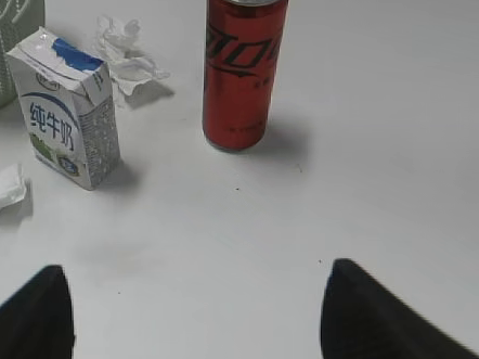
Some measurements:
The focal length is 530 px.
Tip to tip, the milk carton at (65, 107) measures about 4.7 inches.
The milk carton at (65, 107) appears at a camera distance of 14.5 inches.
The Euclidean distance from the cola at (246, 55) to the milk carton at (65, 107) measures 5.2 inches.
